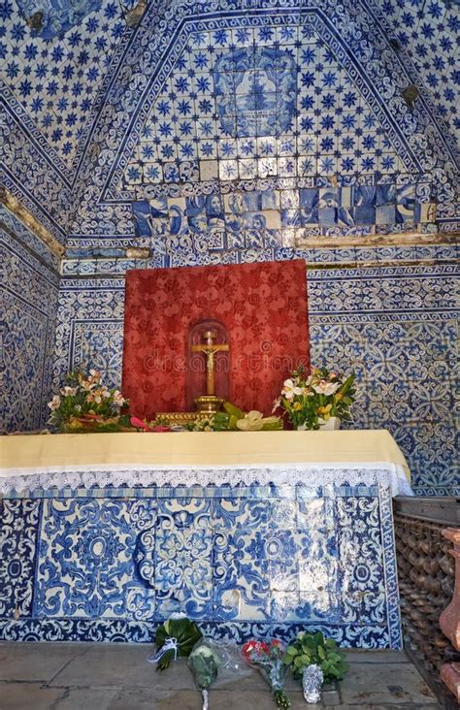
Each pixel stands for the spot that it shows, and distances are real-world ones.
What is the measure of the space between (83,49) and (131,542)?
416 centimetres

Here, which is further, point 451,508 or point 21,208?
point 21,208

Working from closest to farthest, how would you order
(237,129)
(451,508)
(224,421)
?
1. (451,508)
2. (224,421)
3. (237,129)

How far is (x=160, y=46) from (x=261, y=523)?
437cm

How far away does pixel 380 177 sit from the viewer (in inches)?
217

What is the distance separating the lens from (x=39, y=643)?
317cm

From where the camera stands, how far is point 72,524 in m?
3.36

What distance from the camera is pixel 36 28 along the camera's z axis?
4.23 m

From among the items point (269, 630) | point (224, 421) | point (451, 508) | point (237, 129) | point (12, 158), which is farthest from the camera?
point (237, 129)

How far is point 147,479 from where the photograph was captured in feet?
10.8

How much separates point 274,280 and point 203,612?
3.47 m

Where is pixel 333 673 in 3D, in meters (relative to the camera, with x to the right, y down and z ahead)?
(0.50, 1.54, 2.54)

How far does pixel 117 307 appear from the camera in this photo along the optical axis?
568 centimetres

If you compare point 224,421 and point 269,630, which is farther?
point 224,421

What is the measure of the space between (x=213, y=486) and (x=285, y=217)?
3.38 meters

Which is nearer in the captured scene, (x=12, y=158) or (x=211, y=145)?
(x=12, y=158)

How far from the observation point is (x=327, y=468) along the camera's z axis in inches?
127

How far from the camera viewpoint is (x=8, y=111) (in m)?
4.30

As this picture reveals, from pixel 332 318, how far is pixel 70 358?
2.76m

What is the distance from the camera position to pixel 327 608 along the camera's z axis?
3.12 metres

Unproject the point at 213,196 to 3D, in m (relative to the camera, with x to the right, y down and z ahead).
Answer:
(-0.17, -1.71, 5.67)

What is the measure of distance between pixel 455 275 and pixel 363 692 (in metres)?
4.23

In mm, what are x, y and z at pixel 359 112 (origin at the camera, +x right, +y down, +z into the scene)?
(1296, -2431, 5273)
